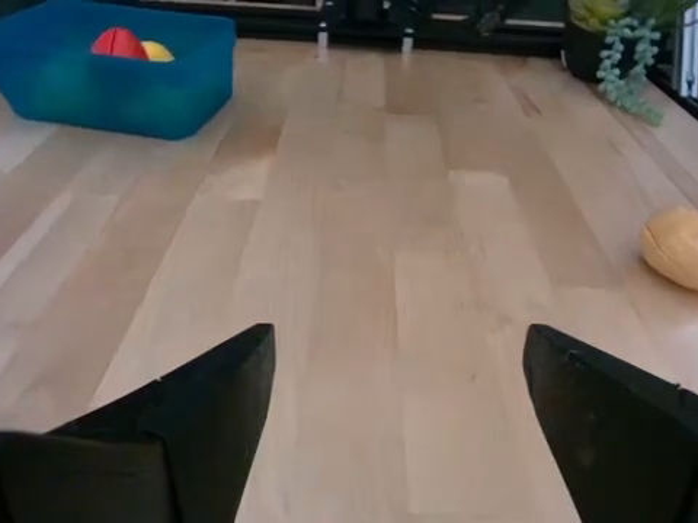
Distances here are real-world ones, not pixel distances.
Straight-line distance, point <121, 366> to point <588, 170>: 37 centimetres.
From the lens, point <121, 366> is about 22 centimetres away.
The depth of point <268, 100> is 46 centimetres.
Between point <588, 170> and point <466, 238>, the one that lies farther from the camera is point <588, 170>.
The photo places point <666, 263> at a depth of 28 centimetres.
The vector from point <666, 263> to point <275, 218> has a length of 25 centimetres.
